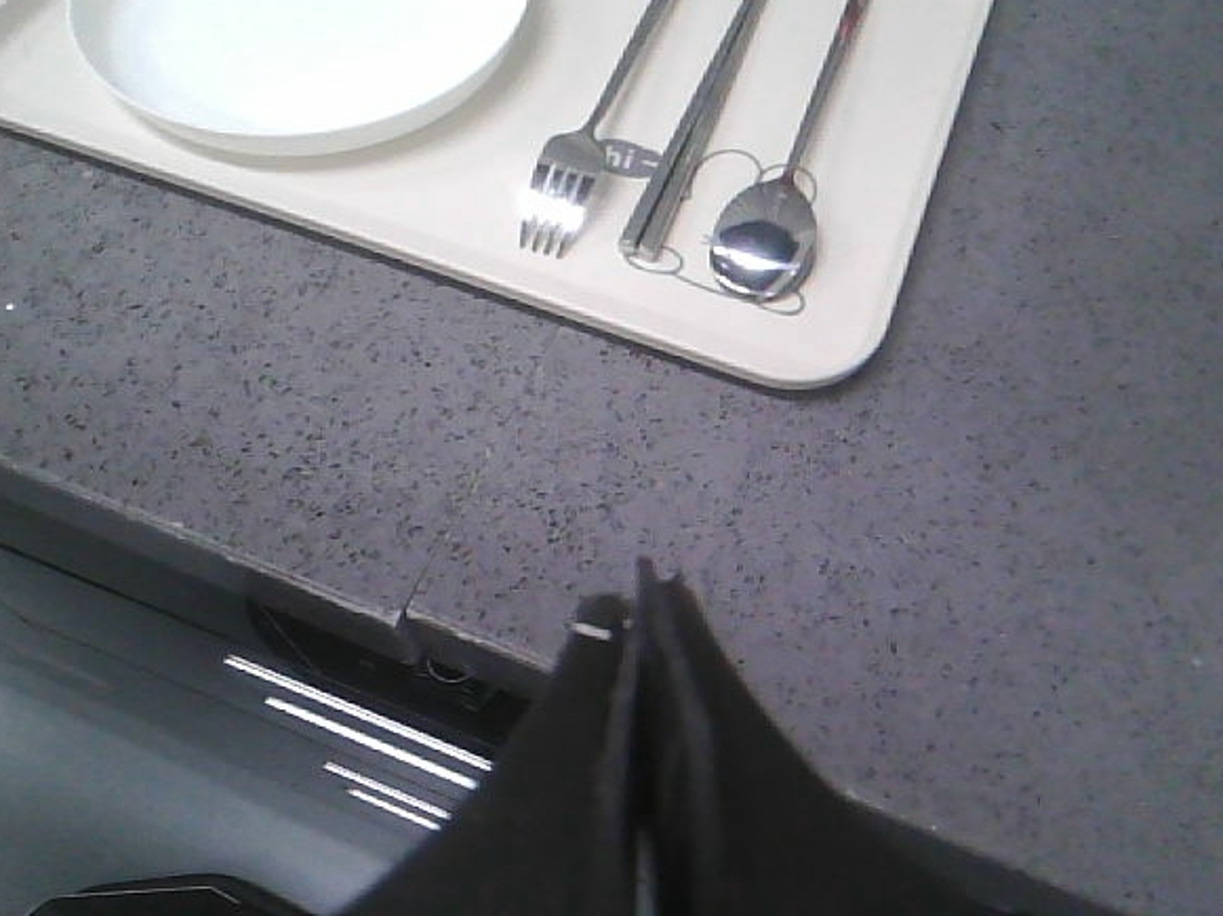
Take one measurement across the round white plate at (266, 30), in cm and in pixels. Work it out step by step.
True size: about 17.3 cm
Opposite edges: (72, 30), (514, 30)
Apparent size = 514 - 72 = 442 px
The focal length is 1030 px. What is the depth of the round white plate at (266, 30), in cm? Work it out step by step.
Depth = focal length * true size / apparent size = 1030 * 17.3 / 442 = 40.3 cm
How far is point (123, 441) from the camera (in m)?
0.333
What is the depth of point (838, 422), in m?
0.345
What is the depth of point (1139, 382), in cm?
35.6
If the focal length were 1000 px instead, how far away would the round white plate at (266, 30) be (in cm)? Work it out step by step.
Depth = focal length * true size / apparent size = 1000 * 17.3 / 442 = 39.1 cm
